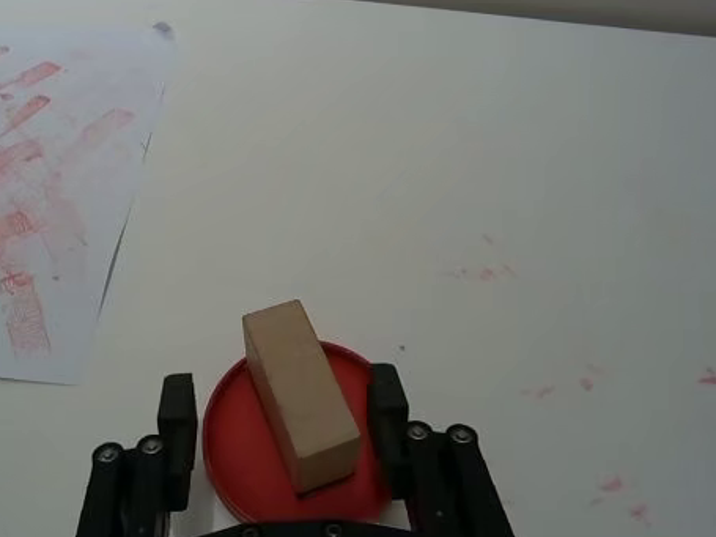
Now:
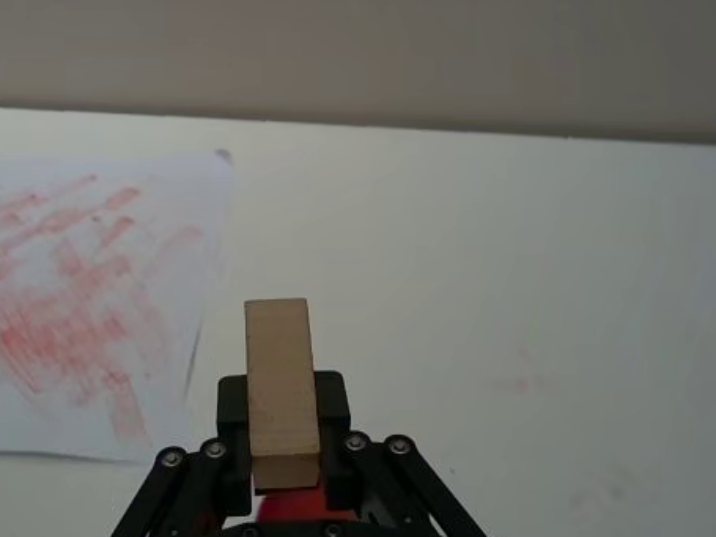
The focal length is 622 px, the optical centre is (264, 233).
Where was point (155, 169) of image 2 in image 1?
[80, 42]
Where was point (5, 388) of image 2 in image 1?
out of view
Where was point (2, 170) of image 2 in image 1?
out of view
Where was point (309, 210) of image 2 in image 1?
[261, 96]
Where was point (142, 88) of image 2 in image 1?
out of view
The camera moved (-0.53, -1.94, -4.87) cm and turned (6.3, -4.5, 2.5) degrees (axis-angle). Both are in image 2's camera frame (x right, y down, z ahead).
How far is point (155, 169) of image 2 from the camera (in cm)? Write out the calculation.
In image 1: (80, 42)
Lens distortion: small
Corrected for the turn = (80, 42) rotated by (-6.3, 4.5, -2.5) degrees = (130, 124)
Parallax in y = 124 − 169 = -45 px
Pixels from centre = 124 − 233 = -109 px
Depth = (focal length × move down − pixels from centre × move ahead) / parallax = (622 × (-1.94) − (-109) × (-4.87)) / (-45) = (-1206.68 − 530.83) / (-45) = -1737.51 / (-45) = 38.6 cm
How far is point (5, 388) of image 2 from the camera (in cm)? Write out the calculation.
In image 1: out of view, so can't triangulate
Estimated depth ≈ 29.0 cm
